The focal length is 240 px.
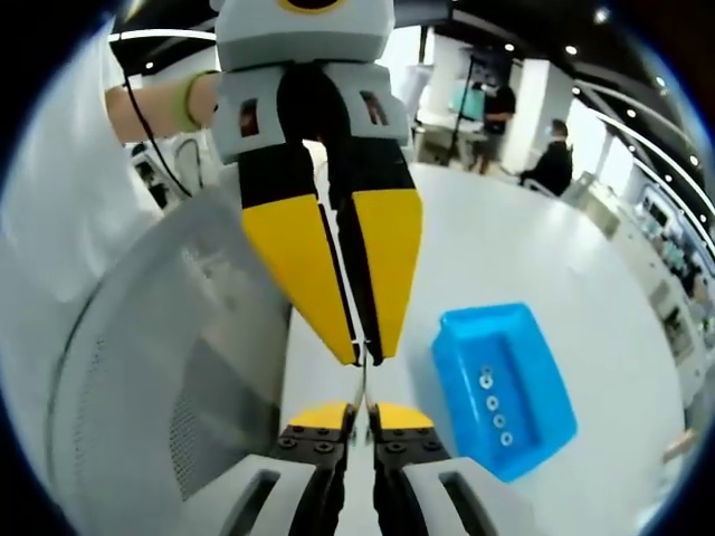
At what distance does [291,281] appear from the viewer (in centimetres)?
6.1

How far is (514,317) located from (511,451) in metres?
0.16

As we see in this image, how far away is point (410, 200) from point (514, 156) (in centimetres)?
414.3

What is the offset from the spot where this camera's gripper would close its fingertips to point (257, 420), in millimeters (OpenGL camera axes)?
(-105, -69, -65)

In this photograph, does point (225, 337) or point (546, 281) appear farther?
point (546, 281)

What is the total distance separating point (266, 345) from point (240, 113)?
0.23 m

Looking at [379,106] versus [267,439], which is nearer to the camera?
[379,106]

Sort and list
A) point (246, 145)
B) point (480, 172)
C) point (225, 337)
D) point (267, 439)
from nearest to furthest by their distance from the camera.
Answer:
1. point (246, 145)
2. point (267, 439)
3. point (225, 337)
4. point (480, 172)

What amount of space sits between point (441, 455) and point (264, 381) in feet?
0.68

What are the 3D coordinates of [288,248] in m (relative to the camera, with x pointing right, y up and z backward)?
(-0.019, 0.010, -0.061)

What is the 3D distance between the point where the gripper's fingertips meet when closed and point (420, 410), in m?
0.11

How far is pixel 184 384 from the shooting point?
0.15m

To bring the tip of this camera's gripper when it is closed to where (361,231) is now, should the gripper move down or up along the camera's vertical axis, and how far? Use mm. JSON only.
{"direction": "up", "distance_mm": 77}

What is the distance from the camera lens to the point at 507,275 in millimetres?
348

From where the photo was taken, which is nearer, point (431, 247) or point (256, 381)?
point (256, 381)

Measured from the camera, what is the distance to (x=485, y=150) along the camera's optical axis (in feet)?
6.19

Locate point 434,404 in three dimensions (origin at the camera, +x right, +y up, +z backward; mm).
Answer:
(73, -118, -209)

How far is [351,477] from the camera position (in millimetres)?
158

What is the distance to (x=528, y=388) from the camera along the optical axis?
20.6 centimetres

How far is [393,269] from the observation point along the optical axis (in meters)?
0.07

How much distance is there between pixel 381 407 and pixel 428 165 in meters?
0.76

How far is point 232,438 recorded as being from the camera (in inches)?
6.53

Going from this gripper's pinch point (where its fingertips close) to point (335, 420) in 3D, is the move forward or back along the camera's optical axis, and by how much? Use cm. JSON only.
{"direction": "back", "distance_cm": 4.1}

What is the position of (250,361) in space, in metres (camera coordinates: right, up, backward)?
(-0.116, -0.079, -0.224)

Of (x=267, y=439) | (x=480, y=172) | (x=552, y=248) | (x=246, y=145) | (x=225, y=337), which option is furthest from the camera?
(x=480, y=172)

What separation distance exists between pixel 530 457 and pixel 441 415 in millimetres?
122

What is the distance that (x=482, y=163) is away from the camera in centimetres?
204.6
